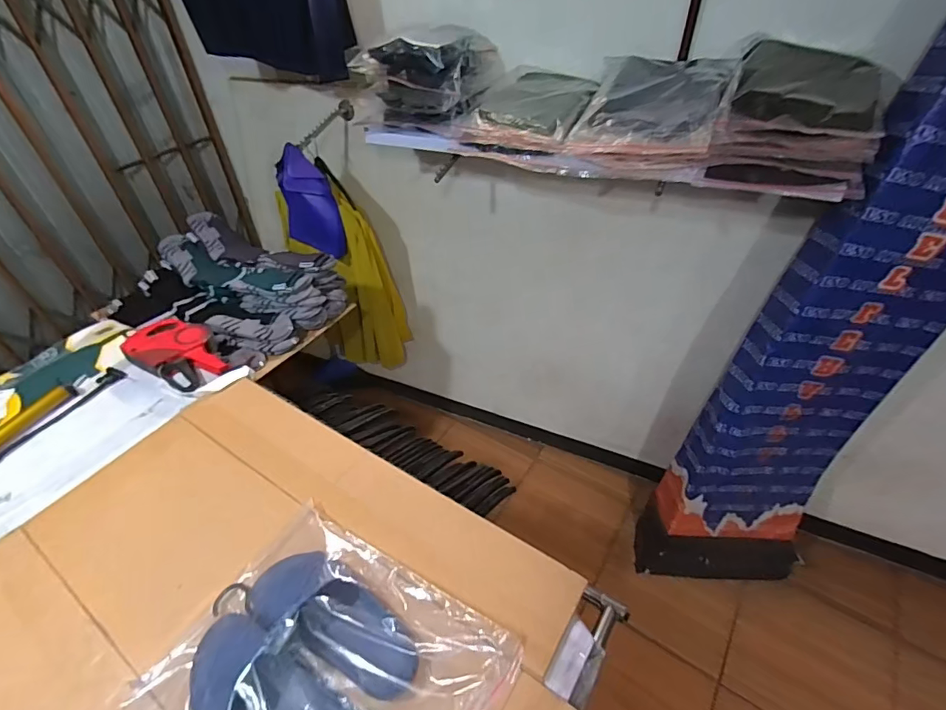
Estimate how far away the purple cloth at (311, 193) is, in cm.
151.1
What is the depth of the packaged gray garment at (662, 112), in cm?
107.0
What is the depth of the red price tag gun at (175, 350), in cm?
92.7
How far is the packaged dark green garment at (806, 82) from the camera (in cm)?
93.0
